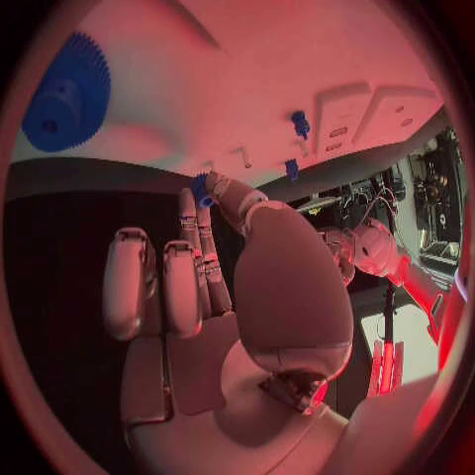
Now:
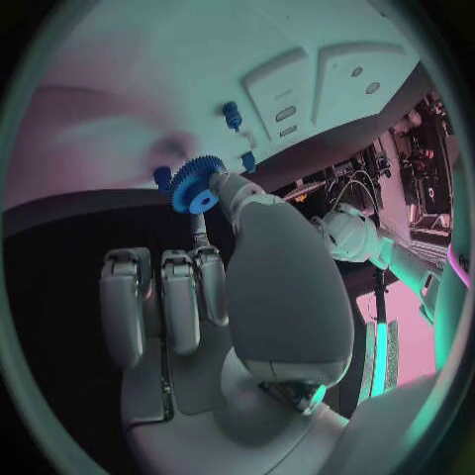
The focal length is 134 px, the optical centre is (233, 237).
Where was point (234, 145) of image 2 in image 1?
[283, 151]
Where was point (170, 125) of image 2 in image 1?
[244, 115]
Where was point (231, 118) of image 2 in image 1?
[302, 126]
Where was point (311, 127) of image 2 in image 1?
[350, 146]
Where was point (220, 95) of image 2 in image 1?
[294, 104]
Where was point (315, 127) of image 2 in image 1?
[353, 146]
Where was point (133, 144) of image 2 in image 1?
[199, 123]
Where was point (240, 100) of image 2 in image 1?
[309, 112]
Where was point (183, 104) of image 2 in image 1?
[265, 99]
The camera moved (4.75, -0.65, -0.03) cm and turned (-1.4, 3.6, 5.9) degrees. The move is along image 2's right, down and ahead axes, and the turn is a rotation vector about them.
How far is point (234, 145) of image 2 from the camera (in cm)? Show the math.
Match in image 1: (283, 151)
Lens distortion: too large to triangulate
Depth by eye ≈ 15.9 cm
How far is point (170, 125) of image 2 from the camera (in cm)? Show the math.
Match in image 1: (244, 115)
Lens distortion: too large to triangulate
Depth by eye ≈ 9.0 cm
